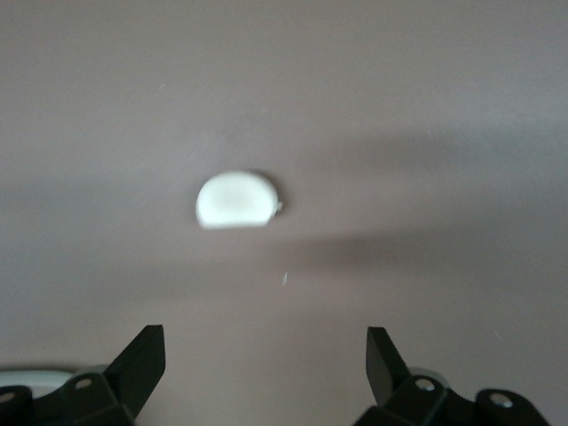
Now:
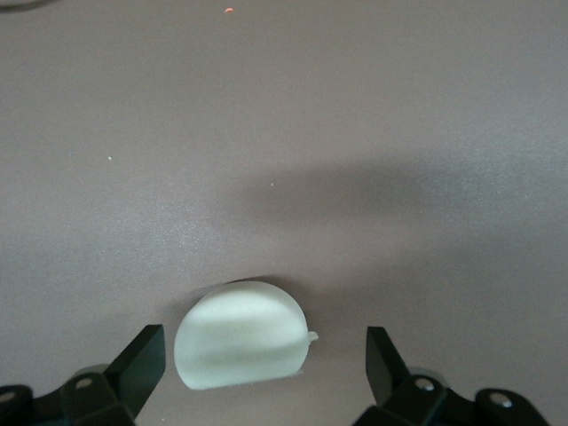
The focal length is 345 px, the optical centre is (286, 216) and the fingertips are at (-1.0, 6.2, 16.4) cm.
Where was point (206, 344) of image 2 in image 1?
[214, 202]
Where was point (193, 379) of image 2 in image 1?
[204, 217]
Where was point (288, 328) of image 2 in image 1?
[263, 199]
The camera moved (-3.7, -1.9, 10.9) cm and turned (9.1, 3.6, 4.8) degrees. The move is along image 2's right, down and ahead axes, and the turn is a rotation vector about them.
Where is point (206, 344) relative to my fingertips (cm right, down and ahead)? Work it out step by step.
Match in image 1: (214, 202)
Lens distortion: small
Without the rotation = (214, 202) rotated by (-9.1, -3.6, -4.8) degrees = (192, 264)
Shift in y = 264 − 344 = -80 px
Pixels from centre = 264 − 216 = 48 px
Depth = (focal length × move down − pixels from centre × move ahead) / shift = (345 × (-1.9) − 48 × 10.9) / (-80) = (-655.5 − 523.2) / (-80) = -1178.7 / (-80) = 14.7 cm
Right of the camera = (x − centre x) × depth / focal length = (206 − 286) × 14.7 / 345 = -3.4 cm
Down from the camera = (y − centre y) × depth / focal length = (344 − 216) × 14.7 / 345 = 5.5 cm
From the fingertips = (right, down, depth) − fingertips = (-3.4, 5.5, 14.7) − (-1.0, 6.2, 16.4) = (-2.4, -0.7, -1.7) cm
Between the fingers? maybe
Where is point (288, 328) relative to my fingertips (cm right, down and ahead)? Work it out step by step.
Match in image 1: (263, 199)
Lens distortion: small
Without the rotation = (263, 199) rotated by (-9.1, -3.6, -4.8) degrees = (242, 257)
Shift in y = 257 − 328 = -71 px
Pixels from centre = 257 − 216 = 41 px
Depth = (focal length × move down − pixels from centre × move ahead) / shift = (345 × (-1.9) − 41 × 10.9) / (-71) = (-655.5 − 446.9) / (-71) = -1102.4 / (-71) = 15.5 cm
Right of the camera = (x − centre x) × depth / focal length = (288 − 286) × 15.5 / 345 = 0.1 cm
Down from the camera = (y − centre y) × depth / focal length = (328 − 216) × 15.5 / 345 = 5.0 cm
From the fingertips = (right, down, depth) − fingertips = (0.1, 5.0, 15.5) − (-1.0, 6.2, 16.4) = (1.1, -1.2, -0.9) cm
Between the fingers? maybe
